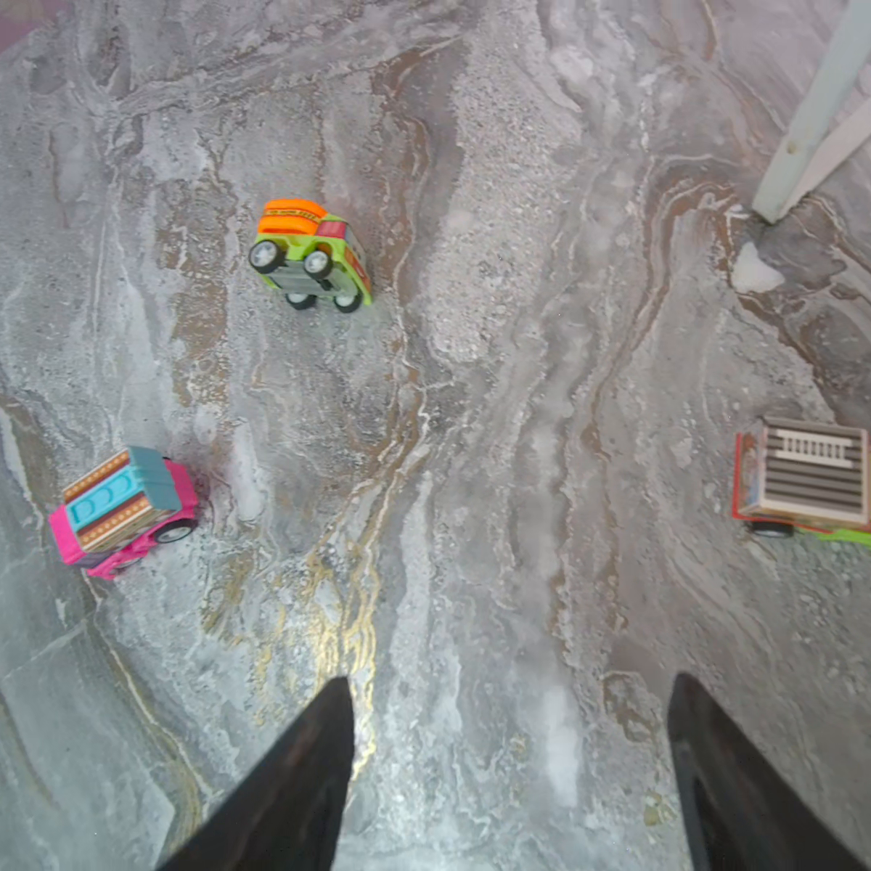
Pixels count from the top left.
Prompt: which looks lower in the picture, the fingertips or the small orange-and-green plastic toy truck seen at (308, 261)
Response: The fingertips are lower in the picture.

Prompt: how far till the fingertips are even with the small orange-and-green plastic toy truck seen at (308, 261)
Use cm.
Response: 13.5cm along the approach axis.

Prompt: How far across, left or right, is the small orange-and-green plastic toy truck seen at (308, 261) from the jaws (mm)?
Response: Roughly 79mm to the left.

